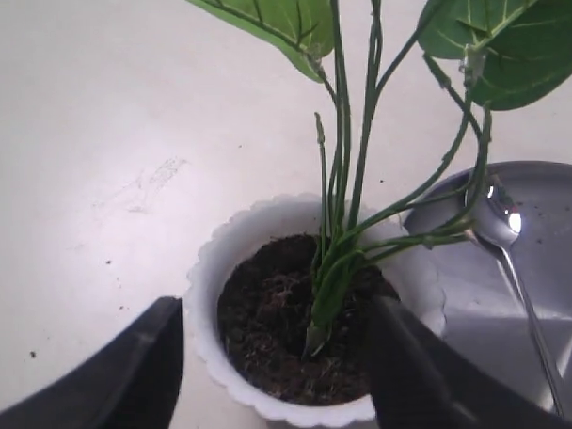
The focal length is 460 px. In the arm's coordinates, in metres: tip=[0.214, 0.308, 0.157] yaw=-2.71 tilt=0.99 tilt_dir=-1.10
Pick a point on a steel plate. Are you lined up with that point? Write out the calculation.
Steel plate: pixel (545, 198)
Spot straight below the gripper: (286, 415)
Gap right in the picture ≈ 0.198 m
Gap up in the picture ≈ 0.175 m
Picture right, in the arm's axes = (cos(yaw), sin(yaw)) = (cos(-2.71), sin(-2.71)) = (-0.908, -0.418)
Picture up, in the arm's axes = (-sin(yaw), cos(yaw)) = (0.418, -0.908)
Move = gap right × picture right + gap up × picture up = 0.198 × (-0.908, -0.418) + 0.175 × (0.418, -0.908) = (-0.107, -0.242) m
Target = tip + move = (0.214, 0.308) + (-0.107, -0.242) = (0.107, 0.066) m
Length of the move = √((-0.107)² + (-0.242)²) = 0.265 m
Lined up (within 0.02 m)? 0.265 ≥ 0.02, so no
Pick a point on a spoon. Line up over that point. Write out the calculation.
Spoon: pixel (502, 221)
Spot straight below the gripper: (286, 415)
Gap right in the picture ≈ 0.160 m
Gap up in the picture ≈ 0.152 m
Picture right, in the arm's axes = (cos(yaw), sin(yaw)) = (cos(-2.71), sin(-2.71)) = (-0.908, -0.418)
Picture up, in the arm's axes = (-sin(yaw), cos(yaw)) = (0.418, -0.908)
Move = gap right × picture right + gap up × picture up = 0.160 × (-0.908, -0.418) + 0.152 × (0.418, -0.908) = (-0.082, -0.205) m
Target = tip + move = (0.214, 0.308) + (-0.082, -0.205) = (0.132, 0.103) m
Length of the move = √((-0.082)² + (-0.205)²) = 0.221 m
Lined up before the move (within 0.02 m)? 0.221 ≥ 0.02, so no
